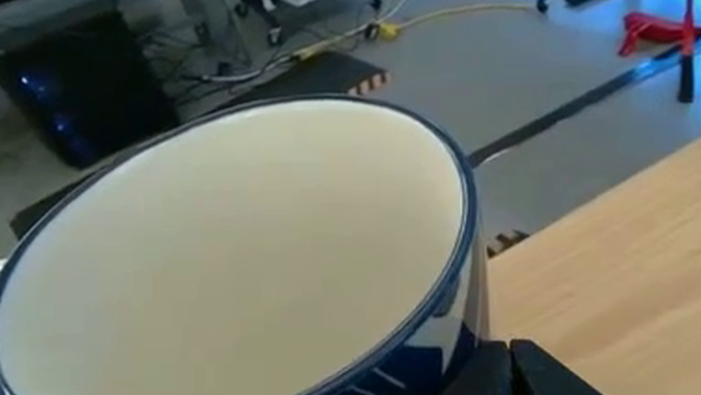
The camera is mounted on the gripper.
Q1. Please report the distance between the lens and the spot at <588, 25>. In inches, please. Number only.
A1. 99.3

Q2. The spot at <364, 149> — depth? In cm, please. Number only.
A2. 12.7

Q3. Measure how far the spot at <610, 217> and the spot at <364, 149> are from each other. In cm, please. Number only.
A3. 15.1

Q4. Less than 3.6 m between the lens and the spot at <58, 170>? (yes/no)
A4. Yes

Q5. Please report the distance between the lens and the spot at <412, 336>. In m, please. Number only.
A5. 0.092

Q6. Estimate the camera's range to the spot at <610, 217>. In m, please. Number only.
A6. 0.236

